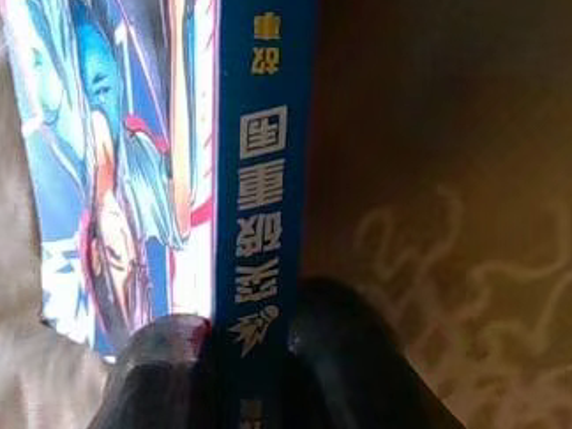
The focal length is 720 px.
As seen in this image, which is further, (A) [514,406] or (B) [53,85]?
(B) [53,85]

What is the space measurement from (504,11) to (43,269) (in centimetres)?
15.8

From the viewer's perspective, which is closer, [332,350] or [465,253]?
[332,350]

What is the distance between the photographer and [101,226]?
0.18 m

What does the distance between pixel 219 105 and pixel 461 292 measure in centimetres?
5.3

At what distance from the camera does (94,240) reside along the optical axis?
0.18 m

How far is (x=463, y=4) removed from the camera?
95 mm

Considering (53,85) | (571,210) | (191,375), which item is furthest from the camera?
(53,85)

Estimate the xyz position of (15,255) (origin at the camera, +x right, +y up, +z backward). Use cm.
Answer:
(-8.2, -1.2, -20.8)

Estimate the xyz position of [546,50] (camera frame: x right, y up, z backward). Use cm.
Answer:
(3.2, 2.0, -9.2)

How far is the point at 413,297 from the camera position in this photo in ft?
0.37

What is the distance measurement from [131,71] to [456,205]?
73 mm

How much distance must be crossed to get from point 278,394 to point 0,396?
0.17m

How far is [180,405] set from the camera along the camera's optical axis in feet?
0.21

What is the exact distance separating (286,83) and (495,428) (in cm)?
6.8

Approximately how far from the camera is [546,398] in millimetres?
104

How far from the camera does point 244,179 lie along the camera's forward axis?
76 mm

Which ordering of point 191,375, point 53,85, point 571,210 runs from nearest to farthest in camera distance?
point 191,375, point 571,210, point 53,85

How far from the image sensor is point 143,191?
152 millimetres

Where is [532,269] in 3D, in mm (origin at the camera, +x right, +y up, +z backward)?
(34, -8, -100)

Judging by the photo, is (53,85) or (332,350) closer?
(332,350)

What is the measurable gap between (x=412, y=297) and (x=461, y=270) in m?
0.01

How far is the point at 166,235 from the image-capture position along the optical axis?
14.2cm
